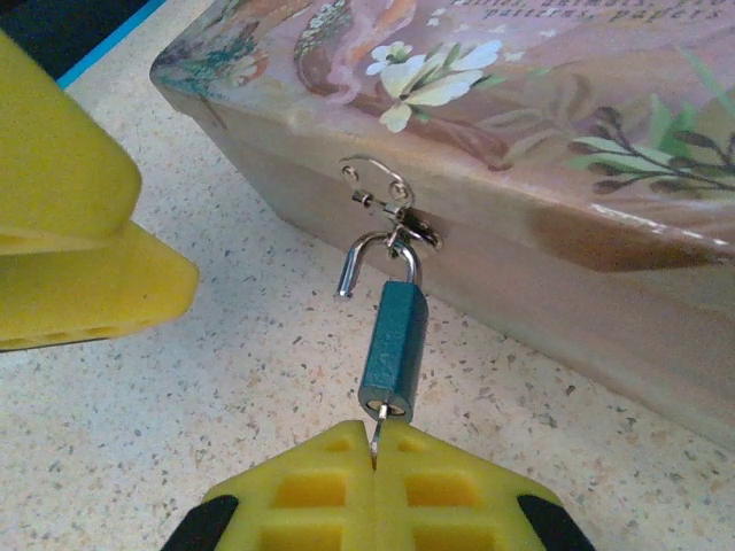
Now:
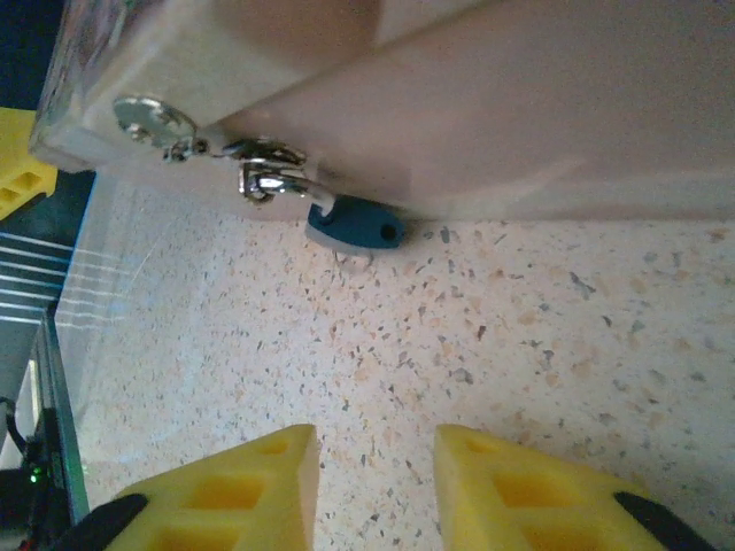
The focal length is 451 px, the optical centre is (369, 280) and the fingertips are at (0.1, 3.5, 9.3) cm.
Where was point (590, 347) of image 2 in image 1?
[666, 424]
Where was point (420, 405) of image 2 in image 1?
[498, 435]
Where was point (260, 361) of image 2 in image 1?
[294, 354]
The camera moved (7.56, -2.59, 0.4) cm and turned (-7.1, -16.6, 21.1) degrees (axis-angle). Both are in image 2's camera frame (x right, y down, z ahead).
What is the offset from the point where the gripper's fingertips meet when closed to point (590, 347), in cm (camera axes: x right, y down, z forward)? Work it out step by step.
Match in image 1: (666, 424)
Lens distortion: small
With the camera's turn undone = (666, 424) rotated by (7.1, 16.6, -21.1) degrees = (929, 223)
Shift in x = 929 - 590 = 339 px
Pixels from centre = 929 - 369 = 560 px
Depth = (focal length * move right - pixels from centre * move ahead) / shift = (451 * 7.56 - 560 * 0.4) / 339 = (3409.56 - 224) / 339 = 3185.56 / 339 = 9.4 cm
Right of the camera = (x - centre x) * depth / focal length = (590 - 369) * 9.4 / 451 = 4.6 cm
Down from the camera = (y - centre y) * depth / focal length = (347 - 280) * 9.4 / 451 = 1.4 cm
Offset = (right, down, depth) - fingertips = (4.6, 1.4, 9.4) - (0.1, 3.5, 9.3) = (4.5, -2.1, 0.1) cm
Would the fingertips close on that exact spot? maybe
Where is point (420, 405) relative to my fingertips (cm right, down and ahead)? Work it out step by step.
Match in image 1: (498, 435)
Lens distortion: small
With the camera's turn undone = (498, 435) rotated by (7.1, 16.6, -21.1) degrees = (694, 306)
Shift in x = 694 - 420 = 274 px
Pixels from centre = 694 - 369 = 325 px
Depth = (focal length * move right - pixels from centre * move ahead) / shift = (451 * 7.56 - 325 * 0.4) / 274 = (3409.56 - 130) / 274 = 3279.56 / 274 = 12.0 cm
Right of the camera = (x - centre x) * depth / focal length = (420 - 369) * 12.0 / 451 = 1.4 cm
Down from the camera = (y - centre y) * depth / focal length = (405 - 280) * 12.0 / 451 = 3.3 cm
Offset = (right, down, depth) - fingertips = (1.4, 3.3, 12.0) - (0.1, 3.5, 9.3) = (1.3, -0.2, 2.7) cm
Would the fingertips close on that exact spot? no
